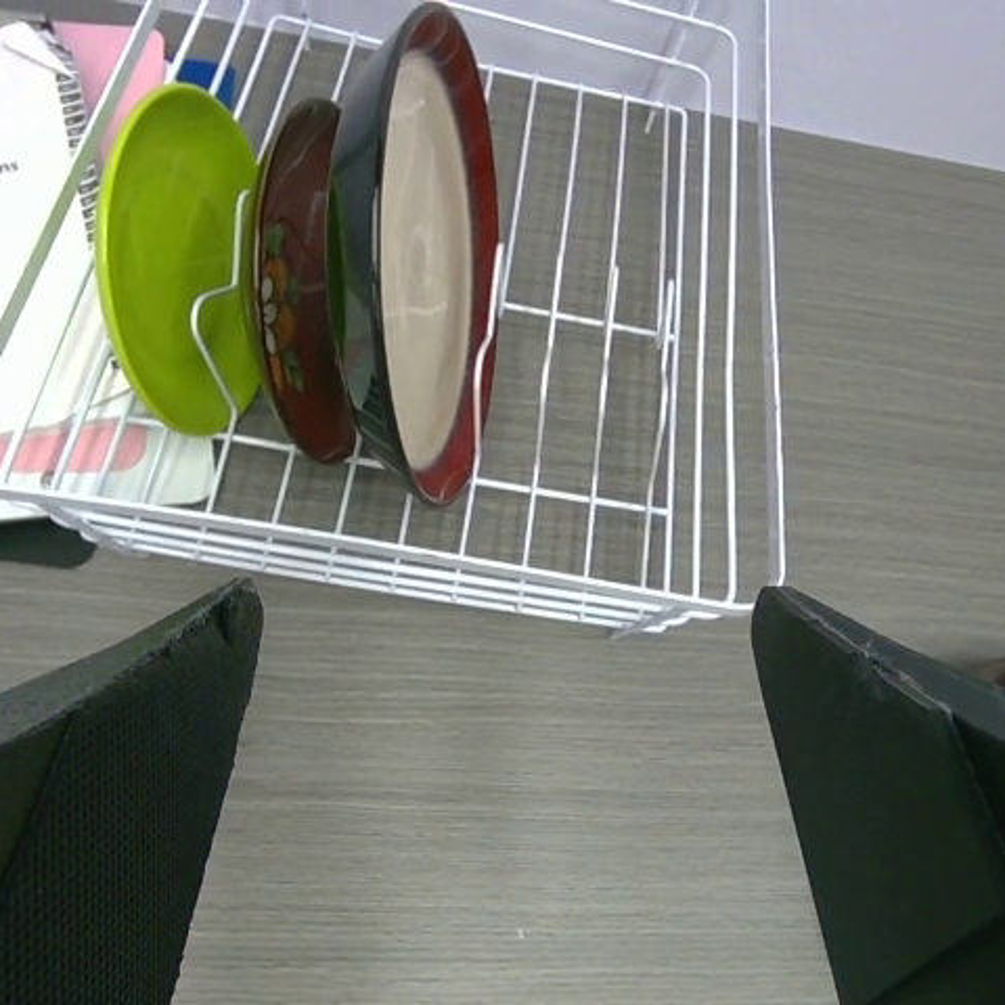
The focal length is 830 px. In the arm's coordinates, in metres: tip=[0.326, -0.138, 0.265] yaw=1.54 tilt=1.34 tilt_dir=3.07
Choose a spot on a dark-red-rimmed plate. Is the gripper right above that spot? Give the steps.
Dark-red-rimmed plate: at (287, 260)
Spot straight below the gripper: (416, 790)
Error right in the picture ≈ -0.067 m
Error up in the picture ≈ 0.164 m
Picture right, in the arm's axes = (cos(yaw), sin(yaw)) = (cos(1.54), sin(1.54)) = (0.031, 1.000)
Picture up, in the arm's axes = (-sin(yaw), cos(yaw)) = (-1.000, 0.031)
Move = error right × picture right + error up × picture up = -0.067 × (0.031, 1.000) + 0.164 × (-1.000, 0.031) = (-0.166, -0.062) m
Target = tip + move = (0.326, -0.138) + (-0.166, -0.062) = (0.160, -0.200) m
Length of the move = √((-0.166)² + (-0.062)²) = 0.177 m
Lined up (within 0.02 m)? 0.177 ≥ 0.02, so no
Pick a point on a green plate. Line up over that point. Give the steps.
Green plate: at (181, 168)
Spot straight below the gripper: (416, 790)
Error right in the picture ≈ -0.122 m
Error up in the picture ≈ 0.231 m
Picture right, in the arm's axes = (cos(yaw), sin(yaw)) = (cos(1.54), sin(1.54)) = (0.031, 1.000)
Picture up, in the arm's axes = (-sin(yaw), cos(yaw)) = (-1.000, 0.031)
Move = error right × picture right + error up × picture up = -0.122 × (0.031, 1.000) + 0.231 × (-1.000, 0.031) = (-0.235, -0.115) m
Target = tip + move = (0.326, -0.138) + (-0.235, -0.115) = (0.091, -0.253) m
Length of the move = √((-0.235)² + (-0.115)²) = 0.262 m
Lined up before the move (within 0.02 m)? 0.262 ≥ 0.02, so no
